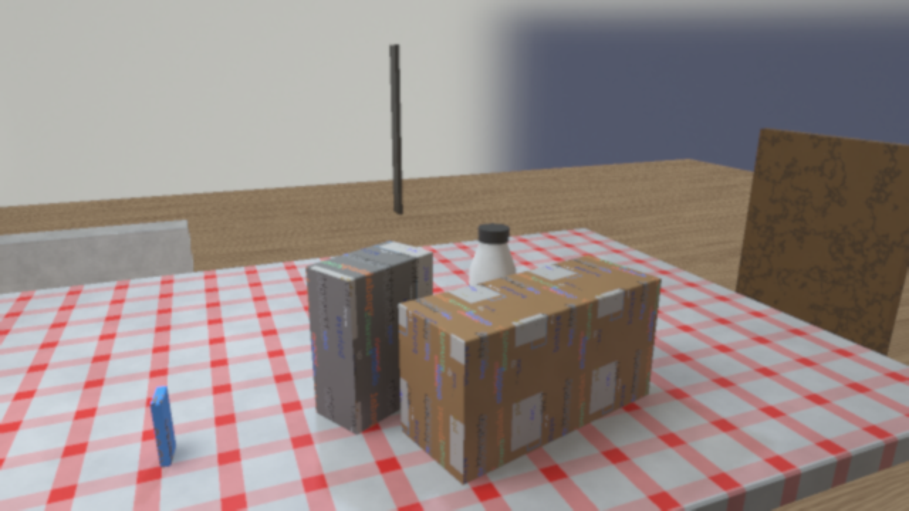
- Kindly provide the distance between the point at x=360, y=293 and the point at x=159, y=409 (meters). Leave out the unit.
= 0.164
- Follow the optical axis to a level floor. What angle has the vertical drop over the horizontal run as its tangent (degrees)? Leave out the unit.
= 18
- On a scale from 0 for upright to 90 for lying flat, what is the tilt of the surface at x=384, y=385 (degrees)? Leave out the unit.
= 0
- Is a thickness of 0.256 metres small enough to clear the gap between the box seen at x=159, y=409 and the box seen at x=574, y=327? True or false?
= False
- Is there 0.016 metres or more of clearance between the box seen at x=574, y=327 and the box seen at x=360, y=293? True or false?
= True
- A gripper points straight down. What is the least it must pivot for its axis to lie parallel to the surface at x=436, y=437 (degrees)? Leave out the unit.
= 0
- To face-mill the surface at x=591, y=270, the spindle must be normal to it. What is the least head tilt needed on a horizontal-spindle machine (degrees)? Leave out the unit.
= 90
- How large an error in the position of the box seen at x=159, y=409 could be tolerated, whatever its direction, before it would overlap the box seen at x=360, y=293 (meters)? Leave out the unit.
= 0.110
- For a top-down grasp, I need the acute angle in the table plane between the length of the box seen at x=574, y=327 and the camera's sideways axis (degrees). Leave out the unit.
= 36
